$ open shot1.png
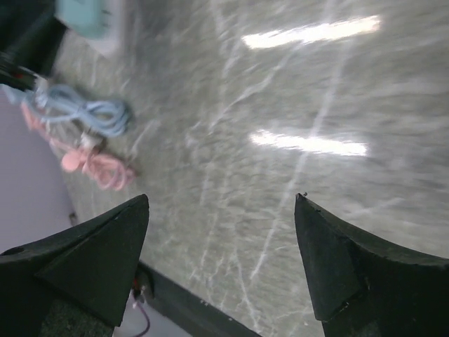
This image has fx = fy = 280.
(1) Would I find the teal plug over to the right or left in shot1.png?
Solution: left
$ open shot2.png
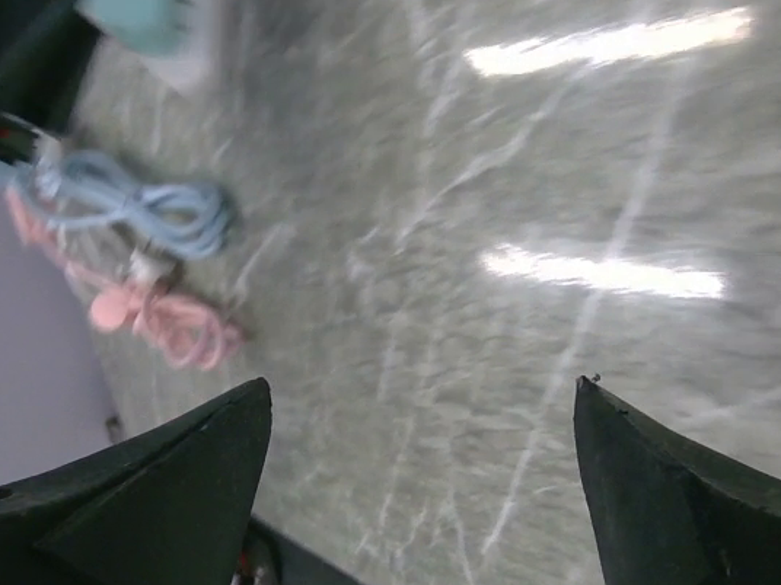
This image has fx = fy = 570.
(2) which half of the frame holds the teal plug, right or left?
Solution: left
